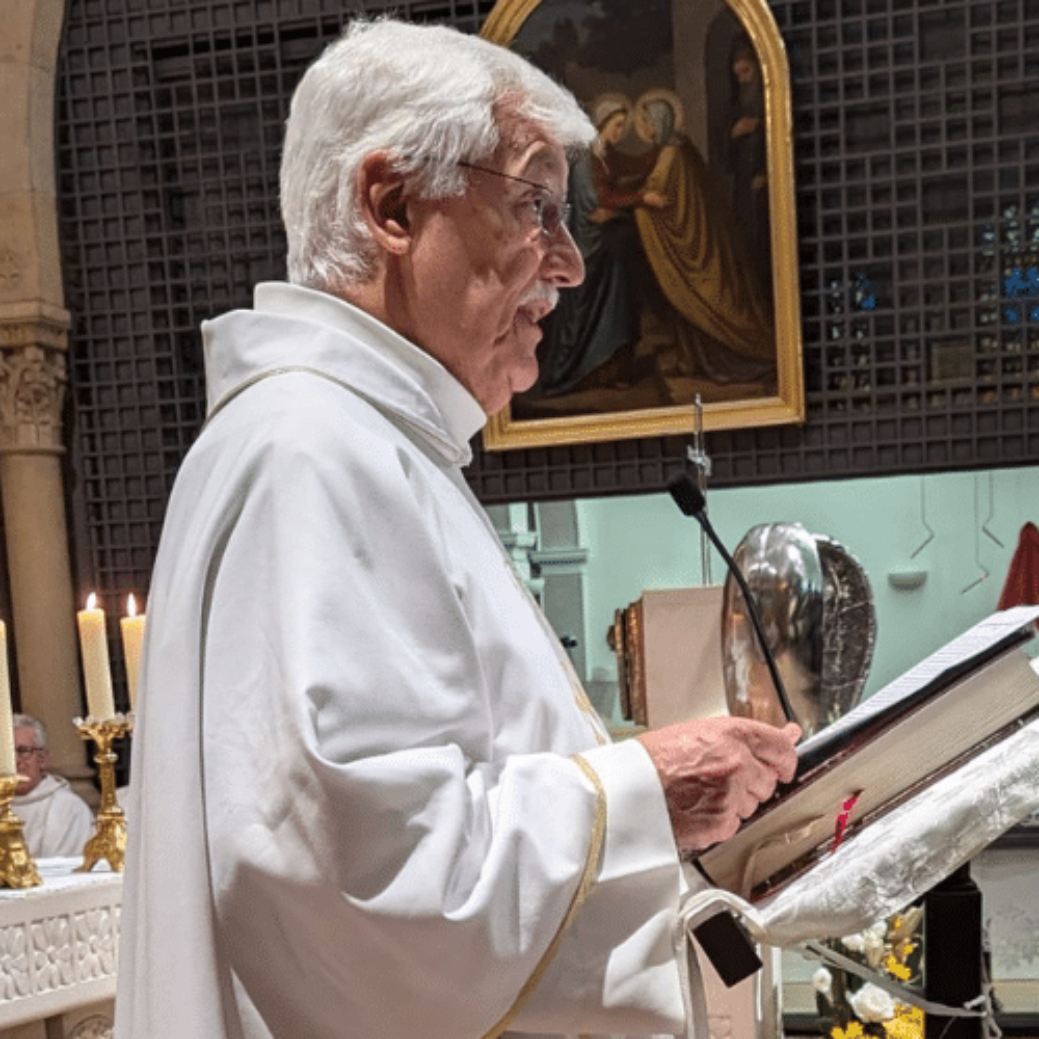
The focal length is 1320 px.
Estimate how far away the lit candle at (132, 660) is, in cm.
261.7
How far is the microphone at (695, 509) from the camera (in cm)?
196.9
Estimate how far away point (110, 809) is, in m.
2.740
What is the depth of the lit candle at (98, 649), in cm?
258.8
